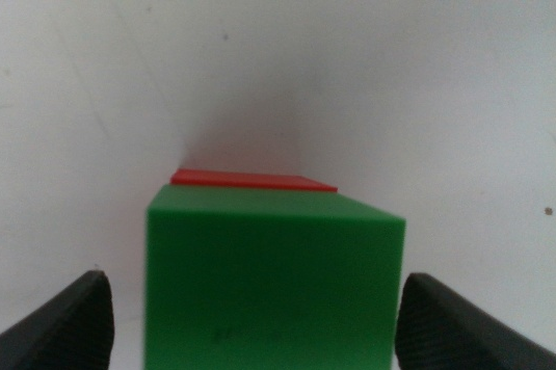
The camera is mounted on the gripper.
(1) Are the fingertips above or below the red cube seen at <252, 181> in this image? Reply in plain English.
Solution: In the image, the fingertips are below the red cube seen at <252, 181>.
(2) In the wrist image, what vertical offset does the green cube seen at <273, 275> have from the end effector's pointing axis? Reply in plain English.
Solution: 1.8 centimetres up.
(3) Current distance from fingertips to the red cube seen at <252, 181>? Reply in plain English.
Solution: roughly 6.0 centimetres
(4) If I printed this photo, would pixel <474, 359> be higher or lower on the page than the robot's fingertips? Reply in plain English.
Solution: Pixel <474, 359> is lower in the photo.
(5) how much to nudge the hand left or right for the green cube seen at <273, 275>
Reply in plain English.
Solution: About 0.4 centimetres right, I think.
